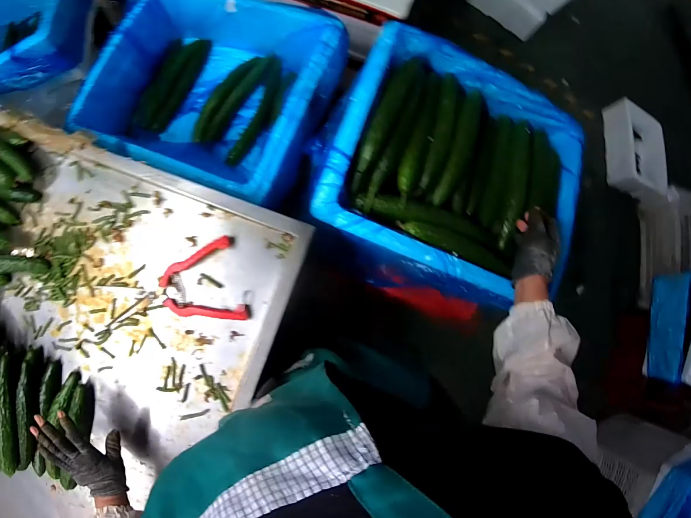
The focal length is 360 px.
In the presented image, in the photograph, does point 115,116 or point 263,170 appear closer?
point 263,170

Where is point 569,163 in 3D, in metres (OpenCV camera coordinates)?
(0.433, -0.175, 0.574)

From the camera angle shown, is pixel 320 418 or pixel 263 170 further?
pixel 263 170

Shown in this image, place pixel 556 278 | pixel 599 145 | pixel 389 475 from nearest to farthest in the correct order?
pixel 389 475, pixel 556 278, pixel 599 145

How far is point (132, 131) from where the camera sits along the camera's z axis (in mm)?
653

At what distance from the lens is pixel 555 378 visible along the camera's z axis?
361mm

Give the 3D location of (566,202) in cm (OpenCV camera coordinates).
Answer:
(40.9, -9.7, 56.5)

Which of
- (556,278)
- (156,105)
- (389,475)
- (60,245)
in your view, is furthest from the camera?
(156,105)

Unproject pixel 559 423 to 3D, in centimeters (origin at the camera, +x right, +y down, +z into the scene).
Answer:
(20.8, 15.7, 27.3)

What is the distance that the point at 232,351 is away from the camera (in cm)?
45.5

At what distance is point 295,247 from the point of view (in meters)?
0.457

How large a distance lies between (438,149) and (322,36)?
11.14 inches

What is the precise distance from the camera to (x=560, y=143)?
59.7 centimetres

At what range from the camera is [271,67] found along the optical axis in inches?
27.04

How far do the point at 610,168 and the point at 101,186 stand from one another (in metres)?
1.976

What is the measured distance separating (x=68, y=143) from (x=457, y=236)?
627 mm

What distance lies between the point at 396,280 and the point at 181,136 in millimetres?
526

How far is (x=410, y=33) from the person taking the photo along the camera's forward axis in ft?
1.743

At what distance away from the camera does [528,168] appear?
1.933 ft

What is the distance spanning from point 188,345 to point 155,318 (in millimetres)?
61

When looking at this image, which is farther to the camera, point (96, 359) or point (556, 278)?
point (556, 278)

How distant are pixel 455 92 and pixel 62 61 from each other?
90.1cm

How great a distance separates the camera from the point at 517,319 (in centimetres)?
42.4
